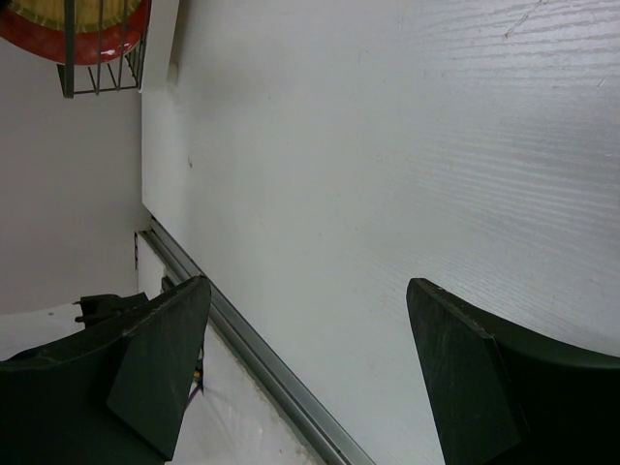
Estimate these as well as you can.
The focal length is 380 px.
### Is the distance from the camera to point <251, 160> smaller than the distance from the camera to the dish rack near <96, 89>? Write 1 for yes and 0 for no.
1

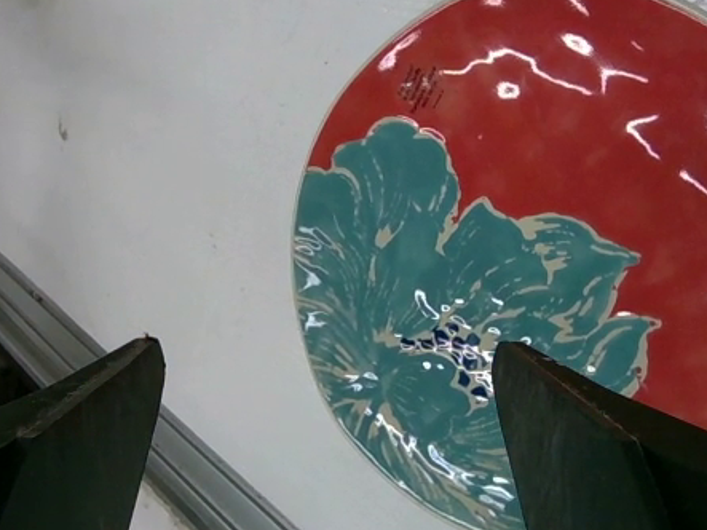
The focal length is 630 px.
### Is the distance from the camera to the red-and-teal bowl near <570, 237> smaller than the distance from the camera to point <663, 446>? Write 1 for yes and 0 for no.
0

